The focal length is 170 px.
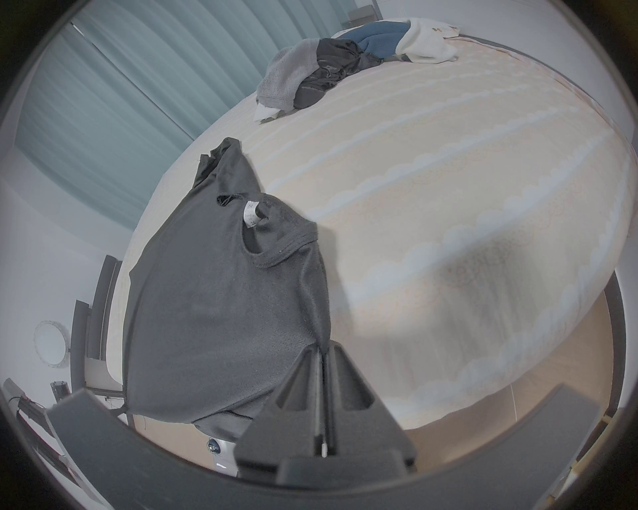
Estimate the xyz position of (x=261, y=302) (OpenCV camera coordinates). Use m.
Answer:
(-0.044, 0.037, 0.128)

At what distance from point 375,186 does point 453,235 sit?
0.239ft

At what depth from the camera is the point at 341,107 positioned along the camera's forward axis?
0.725 feet

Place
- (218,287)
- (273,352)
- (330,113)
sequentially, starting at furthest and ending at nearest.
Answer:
(330,113), (218,287), (273,352)

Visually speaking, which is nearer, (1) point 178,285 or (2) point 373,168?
(2) point 373,168

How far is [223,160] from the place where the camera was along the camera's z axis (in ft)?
0.93

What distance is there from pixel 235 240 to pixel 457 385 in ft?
0.71

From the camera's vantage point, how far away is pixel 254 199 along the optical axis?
0.582ft

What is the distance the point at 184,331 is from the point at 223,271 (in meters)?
0.09

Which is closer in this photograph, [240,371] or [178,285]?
[240,371]

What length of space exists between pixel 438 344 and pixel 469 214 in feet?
0.28

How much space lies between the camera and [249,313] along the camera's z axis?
0.13m

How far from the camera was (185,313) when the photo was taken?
0.17 meters

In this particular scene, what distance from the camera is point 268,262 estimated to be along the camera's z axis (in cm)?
13.5

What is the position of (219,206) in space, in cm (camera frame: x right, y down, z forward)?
(-14.4, -7.1, 22.5)

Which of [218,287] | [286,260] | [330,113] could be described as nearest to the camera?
[286,260]

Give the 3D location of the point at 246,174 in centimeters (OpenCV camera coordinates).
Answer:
(-10.5, -11.7, 22.6)

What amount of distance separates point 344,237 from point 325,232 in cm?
1.8

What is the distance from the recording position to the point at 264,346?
4.43 inches

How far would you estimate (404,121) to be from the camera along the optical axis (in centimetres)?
15.4

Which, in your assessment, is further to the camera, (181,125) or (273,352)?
(181,125)

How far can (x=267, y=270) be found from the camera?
5.40 inches

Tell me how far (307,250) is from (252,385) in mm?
111
